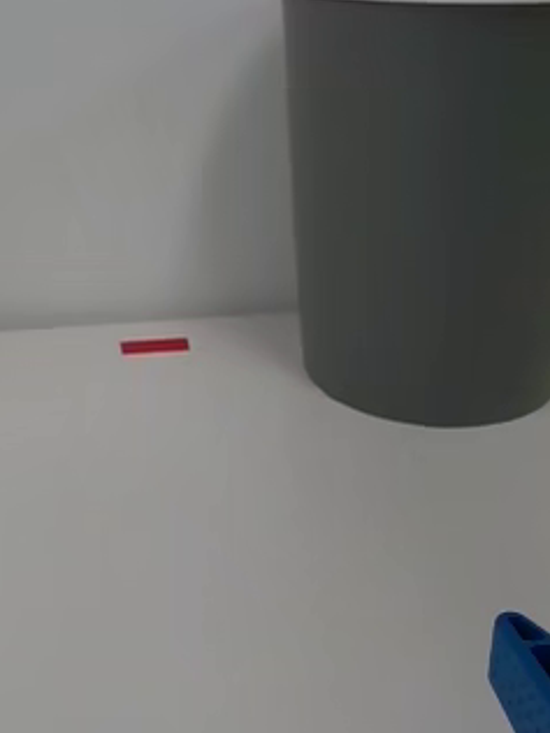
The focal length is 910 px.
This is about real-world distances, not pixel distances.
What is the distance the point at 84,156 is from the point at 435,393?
280mm

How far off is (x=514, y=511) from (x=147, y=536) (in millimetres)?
177

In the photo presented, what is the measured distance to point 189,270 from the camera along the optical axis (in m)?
0.656

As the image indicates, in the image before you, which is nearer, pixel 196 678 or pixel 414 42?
pixel 196 678

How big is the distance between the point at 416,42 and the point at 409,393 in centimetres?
18.9

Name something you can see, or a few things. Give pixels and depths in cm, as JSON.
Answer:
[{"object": "gray bin", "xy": [462, 200], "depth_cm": 45.0}]

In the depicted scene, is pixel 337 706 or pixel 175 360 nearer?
pixel 337 706

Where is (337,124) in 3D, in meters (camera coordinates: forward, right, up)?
(0.457, 0.030, 0.119)

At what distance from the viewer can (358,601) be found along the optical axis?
393 mm

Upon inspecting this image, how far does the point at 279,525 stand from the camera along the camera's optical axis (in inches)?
17.28

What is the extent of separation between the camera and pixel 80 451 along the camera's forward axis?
19.61 inches

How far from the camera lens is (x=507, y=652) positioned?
15.5 cm

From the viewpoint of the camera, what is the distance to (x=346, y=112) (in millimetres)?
449

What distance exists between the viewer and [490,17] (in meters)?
0.404

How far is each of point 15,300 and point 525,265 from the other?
351 millimetres

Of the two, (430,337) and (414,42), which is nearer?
(414,42)

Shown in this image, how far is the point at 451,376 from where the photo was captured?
509 mm

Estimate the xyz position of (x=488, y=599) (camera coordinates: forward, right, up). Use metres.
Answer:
(0.396, 0.089, -0.099)
